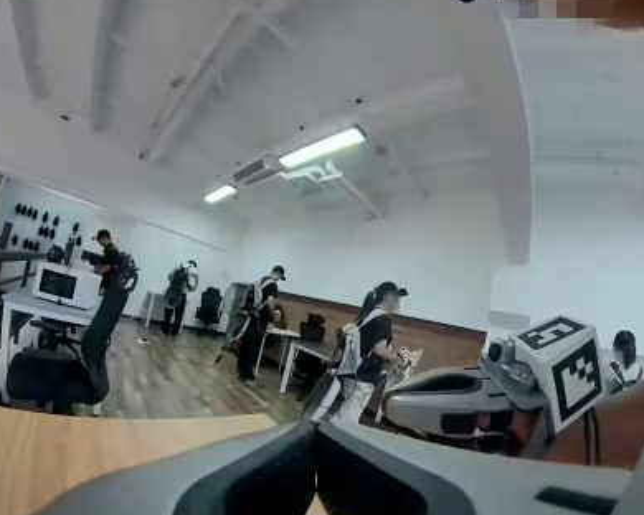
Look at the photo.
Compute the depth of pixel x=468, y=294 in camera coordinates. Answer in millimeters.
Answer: Around 2670 mm.
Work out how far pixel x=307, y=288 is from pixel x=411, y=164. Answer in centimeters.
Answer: Around 253.7 cm.
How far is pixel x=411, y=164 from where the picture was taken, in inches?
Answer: The camera is 120.6 in from pixel x=411, y=164.
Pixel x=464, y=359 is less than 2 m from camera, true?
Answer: No
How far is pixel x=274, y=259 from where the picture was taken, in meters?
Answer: 5.141 m or so.
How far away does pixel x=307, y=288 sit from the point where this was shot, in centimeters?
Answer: Pixel x=307, y=288 sits about 431.1 cm away.
